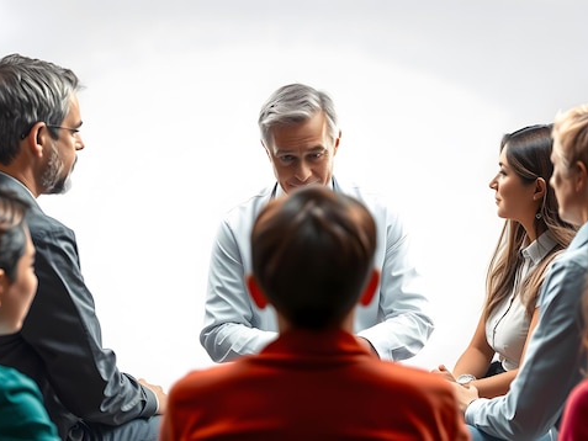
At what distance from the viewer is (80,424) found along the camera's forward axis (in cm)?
244

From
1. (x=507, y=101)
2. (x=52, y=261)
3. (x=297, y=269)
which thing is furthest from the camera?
(x=507, y=101)

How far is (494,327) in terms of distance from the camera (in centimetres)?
284

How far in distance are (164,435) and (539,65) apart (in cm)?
268

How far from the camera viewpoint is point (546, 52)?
376 cm

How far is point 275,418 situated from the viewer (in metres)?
1.38

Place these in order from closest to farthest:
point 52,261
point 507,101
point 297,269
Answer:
point 297,269, point 52,261, point 507,101

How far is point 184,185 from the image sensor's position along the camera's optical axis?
385cm

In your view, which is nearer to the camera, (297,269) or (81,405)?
(297,269)

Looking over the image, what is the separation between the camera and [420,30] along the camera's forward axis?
3.79 metres

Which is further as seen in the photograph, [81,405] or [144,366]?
[144,366]

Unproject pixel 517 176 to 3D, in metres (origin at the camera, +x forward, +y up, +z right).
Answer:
(2.77, 0.12, 0.60)

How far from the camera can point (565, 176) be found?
6.87 feet

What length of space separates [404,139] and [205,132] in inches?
29.5

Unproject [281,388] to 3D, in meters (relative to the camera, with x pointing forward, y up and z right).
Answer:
(1.40, -0.23, -0.02)

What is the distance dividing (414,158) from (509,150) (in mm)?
1076

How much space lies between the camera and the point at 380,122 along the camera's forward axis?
151 inches

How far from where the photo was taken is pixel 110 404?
2364mm

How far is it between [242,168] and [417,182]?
2.17ft

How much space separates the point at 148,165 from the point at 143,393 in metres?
1.47

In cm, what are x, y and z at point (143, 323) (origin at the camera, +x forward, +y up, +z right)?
(385, -39, -56)

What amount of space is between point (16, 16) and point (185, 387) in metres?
2.64

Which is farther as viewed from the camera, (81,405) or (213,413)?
(81,405)
